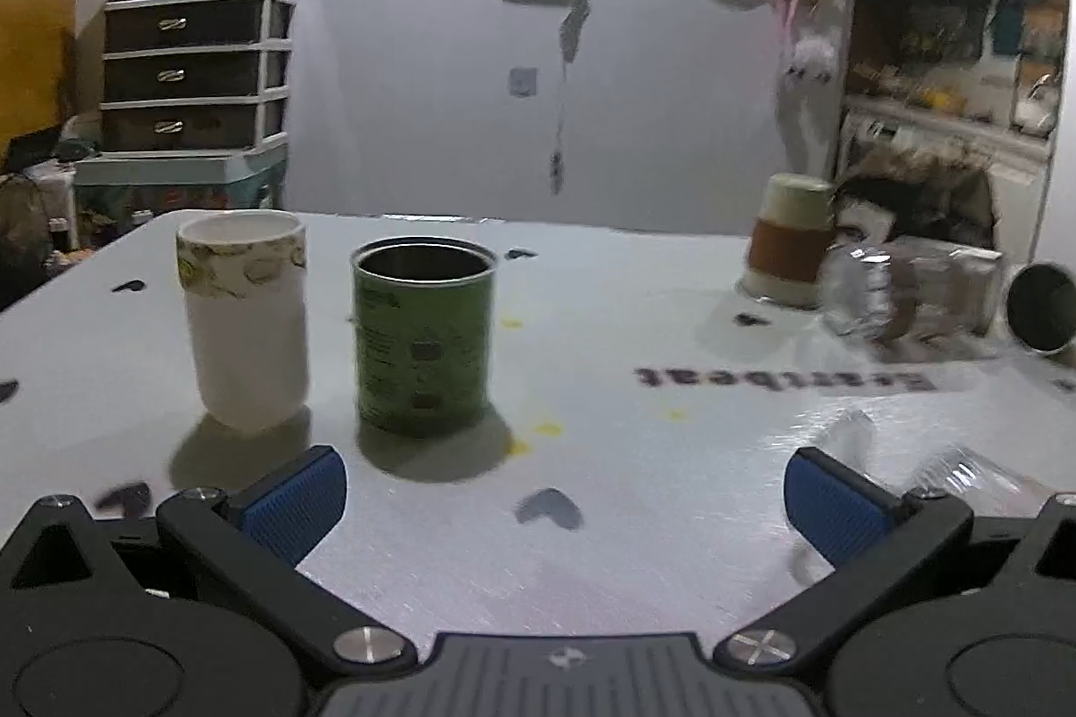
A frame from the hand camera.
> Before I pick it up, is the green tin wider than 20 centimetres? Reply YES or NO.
NO
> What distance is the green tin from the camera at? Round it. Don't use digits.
thirty centimetres
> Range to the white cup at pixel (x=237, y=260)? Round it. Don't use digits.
twenty-seven centimetres
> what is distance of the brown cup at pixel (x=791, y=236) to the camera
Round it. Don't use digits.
fifty-three centimetres
